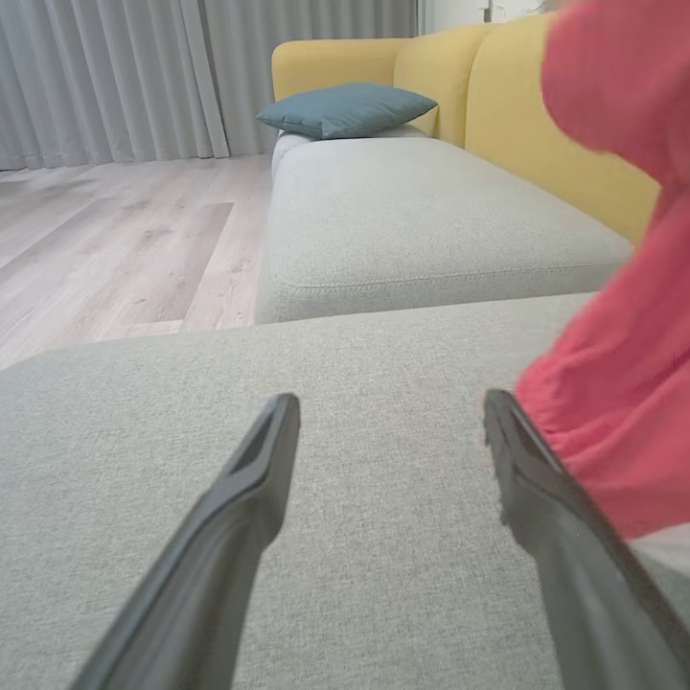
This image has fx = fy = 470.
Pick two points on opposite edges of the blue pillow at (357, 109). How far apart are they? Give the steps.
Real size ≈ 64.6 cm
Opposite edges: (258, 115), (435, 105)
Size in pixels = √((435 - 258)² + (115 - 105)²) = 177 px
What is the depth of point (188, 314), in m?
1.242
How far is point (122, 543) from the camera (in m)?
0.224
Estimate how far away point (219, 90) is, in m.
3.158
